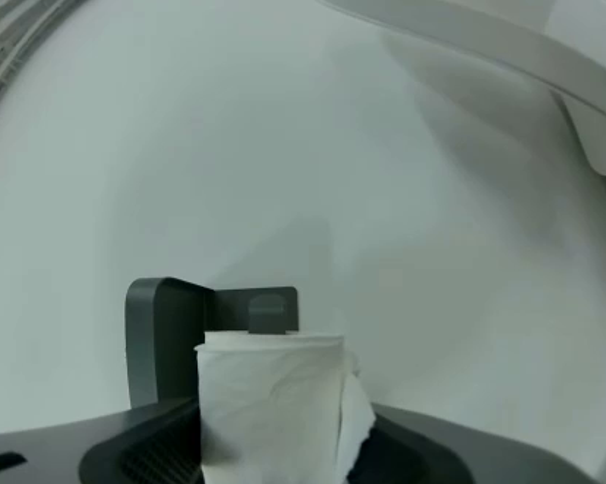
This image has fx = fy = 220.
Prompt: What is the distance between the camera and the slim toilet paper roll near x=274, y=445? I need it in millimetres. A rough figure will do. Reply in plain English.
Response: Its depth is about 57 mm.

Prompt: Depth comparison between the spot at pixel x=232, y=481 and the spot at pixel x=256, y=205: which is farther? Reply in plain English.
Response: I think the spot at pixel x=256, y=205.

Prompt: Depth check: which is nearer the camera, the spot at pixel x=287, y=477 or the spot at pixel x=414, y=173? Reply in plain English.
Response: The spot at pixel x=287, y=477 is closest.

